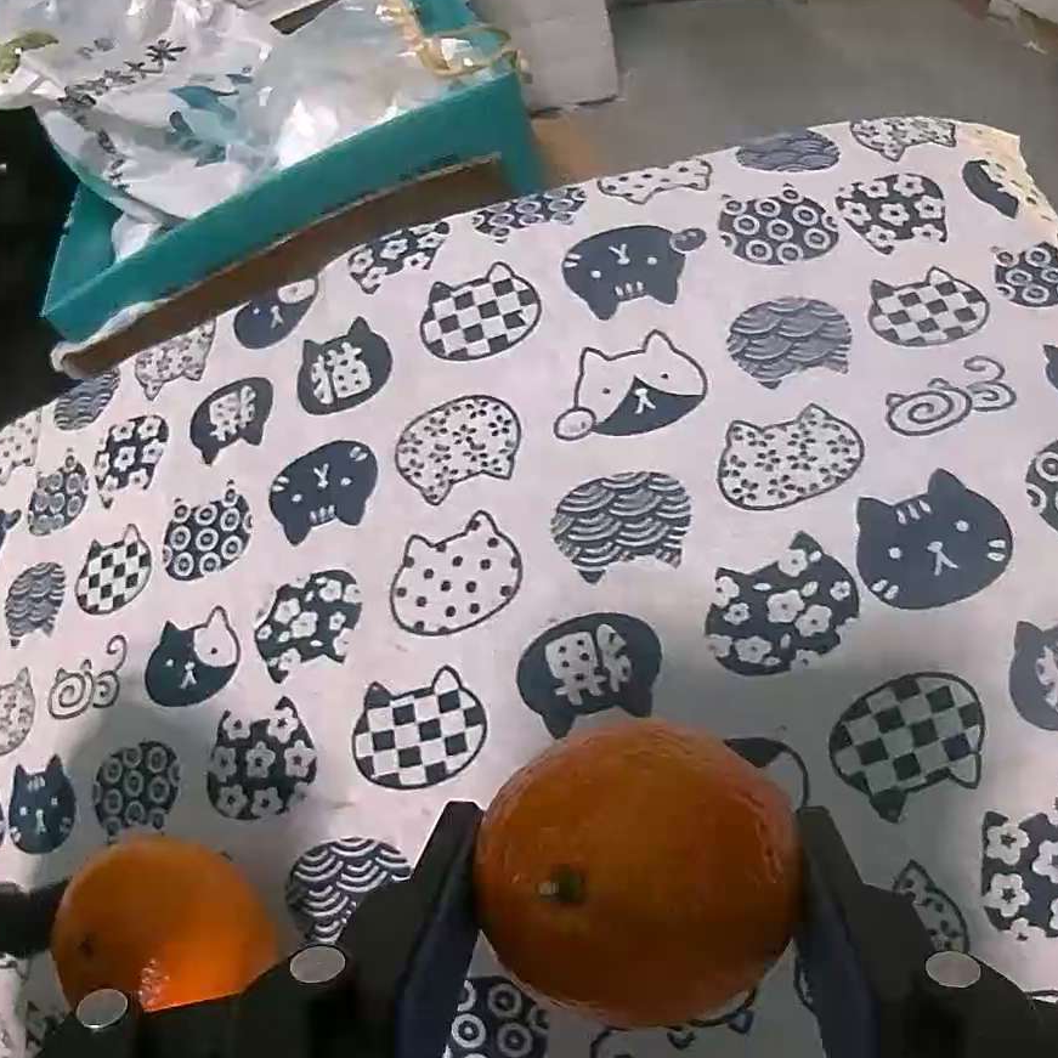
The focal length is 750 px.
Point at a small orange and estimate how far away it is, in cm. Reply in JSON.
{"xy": [637, 859], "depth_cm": 9.1}
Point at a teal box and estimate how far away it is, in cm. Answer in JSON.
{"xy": [481, 118], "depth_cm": 36.8}
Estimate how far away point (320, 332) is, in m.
0.238
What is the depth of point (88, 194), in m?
0.402
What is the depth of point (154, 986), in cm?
13.0
